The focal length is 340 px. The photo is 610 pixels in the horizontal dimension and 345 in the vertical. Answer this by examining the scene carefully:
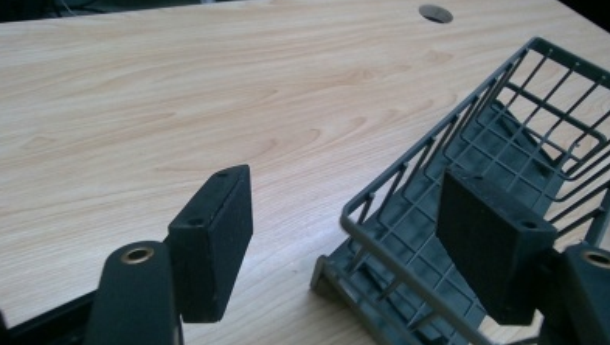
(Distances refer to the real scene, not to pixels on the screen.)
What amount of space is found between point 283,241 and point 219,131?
117mm

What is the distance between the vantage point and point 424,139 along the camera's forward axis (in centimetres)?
17.6

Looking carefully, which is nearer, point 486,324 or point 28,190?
point 486,324

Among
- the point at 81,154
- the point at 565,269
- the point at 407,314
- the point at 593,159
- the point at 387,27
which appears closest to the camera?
the point at 565,269

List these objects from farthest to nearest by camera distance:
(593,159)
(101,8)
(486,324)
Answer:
(101,8) > (593,159) > (486,324)

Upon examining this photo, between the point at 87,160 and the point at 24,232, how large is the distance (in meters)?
0.064

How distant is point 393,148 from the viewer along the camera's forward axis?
30.9cm

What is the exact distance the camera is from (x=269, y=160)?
0.285 m

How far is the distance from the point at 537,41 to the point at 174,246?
0.290 m

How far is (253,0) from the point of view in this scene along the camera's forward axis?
43.2 cm

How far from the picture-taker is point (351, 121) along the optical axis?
0.322 meters

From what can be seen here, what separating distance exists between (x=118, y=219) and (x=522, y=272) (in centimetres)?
24.7

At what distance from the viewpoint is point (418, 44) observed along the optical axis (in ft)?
1.356

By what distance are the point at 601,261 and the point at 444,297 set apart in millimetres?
165

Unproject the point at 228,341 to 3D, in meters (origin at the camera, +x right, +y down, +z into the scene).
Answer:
(-0.046, 0.102, 0.204)

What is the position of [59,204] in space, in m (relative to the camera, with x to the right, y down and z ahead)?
(-0.174, 0.023, 0.242)

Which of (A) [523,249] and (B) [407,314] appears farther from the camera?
(B) [407,314]

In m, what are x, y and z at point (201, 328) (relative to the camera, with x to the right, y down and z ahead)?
(-0.063, 0.095, 0.206)

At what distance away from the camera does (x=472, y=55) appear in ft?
1.352

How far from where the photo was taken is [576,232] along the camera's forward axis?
0.890 ft

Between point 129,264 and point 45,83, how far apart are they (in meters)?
0.335

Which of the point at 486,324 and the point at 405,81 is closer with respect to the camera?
the point at 486,324

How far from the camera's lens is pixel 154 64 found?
0.341m
